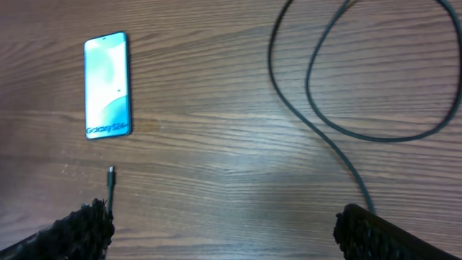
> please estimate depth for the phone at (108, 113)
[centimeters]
34.2 centimeters
